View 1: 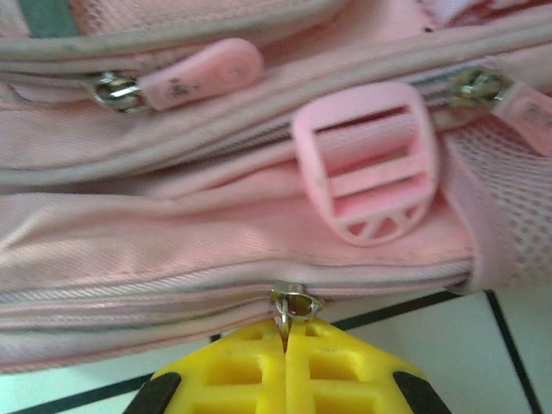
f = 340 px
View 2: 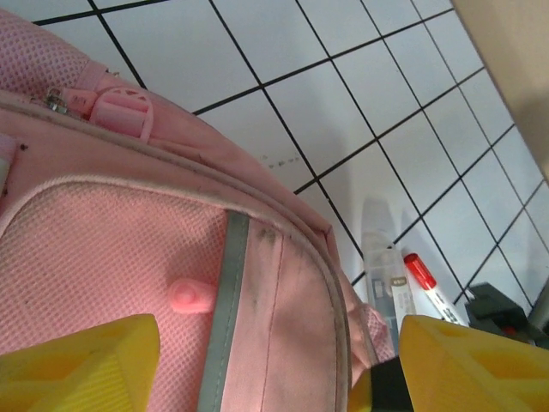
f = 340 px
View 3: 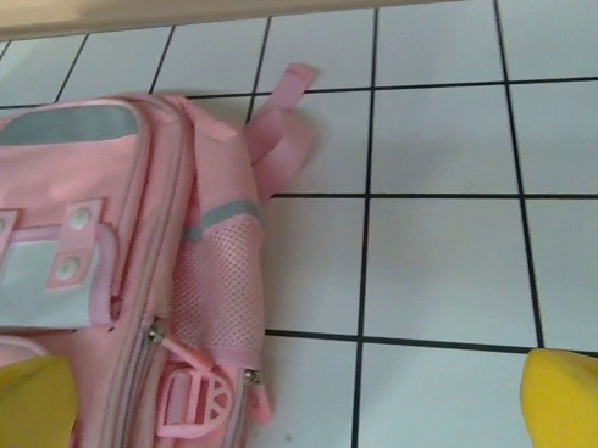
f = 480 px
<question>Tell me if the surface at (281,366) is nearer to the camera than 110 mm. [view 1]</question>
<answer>yep</answer>
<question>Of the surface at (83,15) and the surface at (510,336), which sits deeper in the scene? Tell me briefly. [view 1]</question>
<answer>The surface at (510,336).</answer>
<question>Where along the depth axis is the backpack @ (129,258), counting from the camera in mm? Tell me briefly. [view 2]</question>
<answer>About 152 mm from the camera.</answer>
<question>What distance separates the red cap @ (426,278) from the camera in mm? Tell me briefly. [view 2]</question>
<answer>The camera is 342 mm from the red cap @ (426,278).</answer>
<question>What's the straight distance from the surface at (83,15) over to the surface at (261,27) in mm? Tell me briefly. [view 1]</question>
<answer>About 42 mm, straight-line.</answer>
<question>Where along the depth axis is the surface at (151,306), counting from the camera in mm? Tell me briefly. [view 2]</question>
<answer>Looks like 152 mm.</answer>
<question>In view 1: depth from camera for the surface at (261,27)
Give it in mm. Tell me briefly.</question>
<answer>Estimated at 87 mm.</answer>
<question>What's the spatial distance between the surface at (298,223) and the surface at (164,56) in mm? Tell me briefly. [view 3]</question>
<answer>Around 233 mm.</answer>
